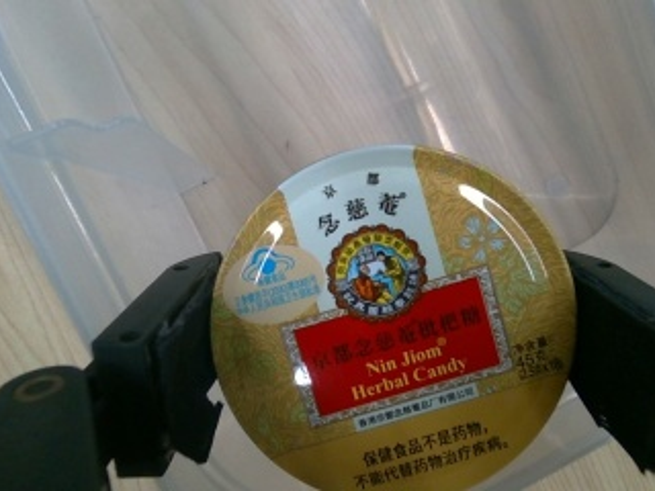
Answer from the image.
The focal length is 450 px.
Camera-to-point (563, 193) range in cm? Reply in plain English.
In camera coordinates, point (563, 193) has a depth of 18.9cm.

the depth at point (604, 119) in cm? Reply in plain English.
From the lens, point (604, 119) is about 18.8cm away.

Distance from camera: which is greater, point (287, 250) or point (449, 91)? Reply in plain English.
Of the two, point (287, 250) and point (449, 91), the farther is point (449, 91).

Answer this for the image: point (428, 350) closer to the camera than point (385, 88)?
yep

